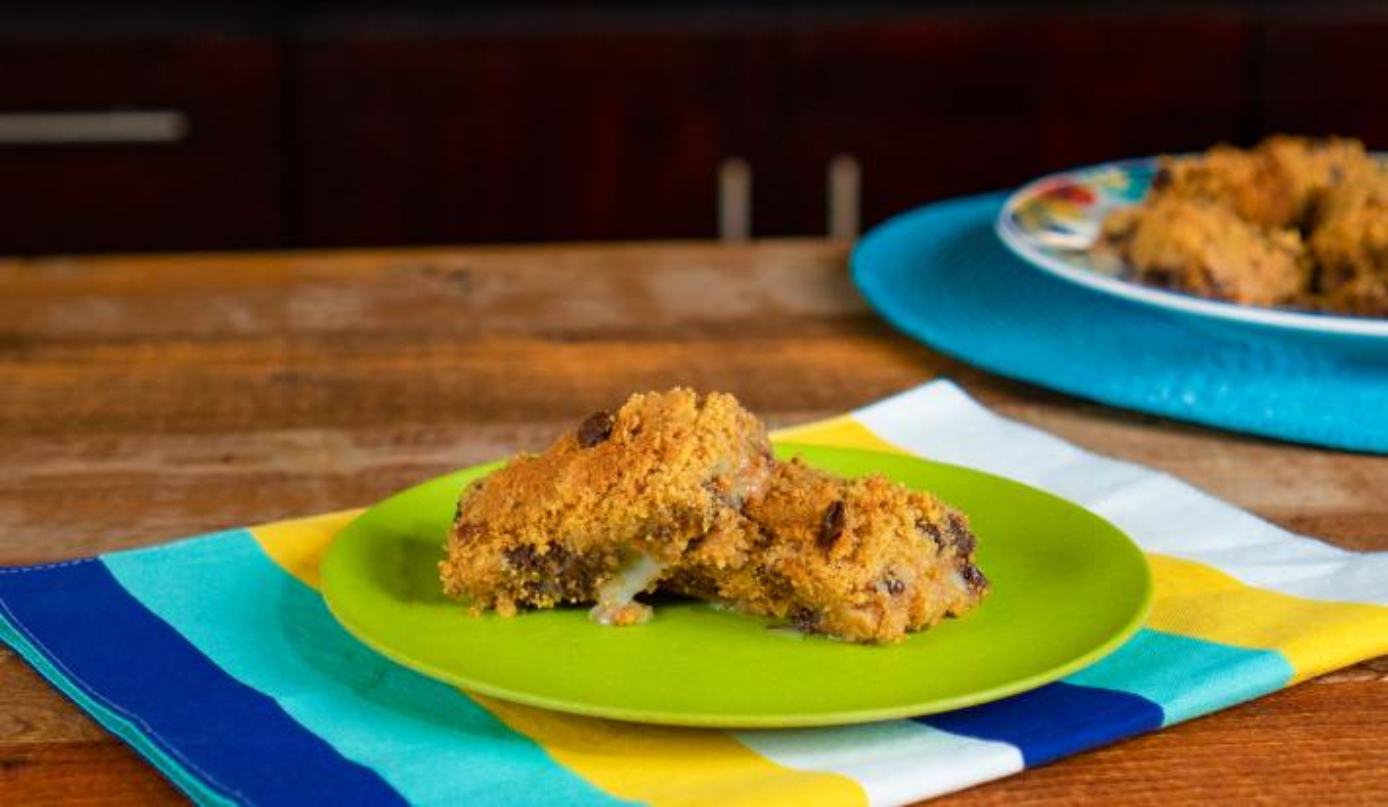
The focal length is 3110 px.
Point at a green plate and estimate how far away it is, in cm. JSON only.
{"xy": [757, 657], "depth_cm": 74.1}
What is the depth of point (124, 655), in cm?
78.2
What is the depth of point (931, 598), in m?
0.752
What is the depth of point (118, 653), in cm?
78.3
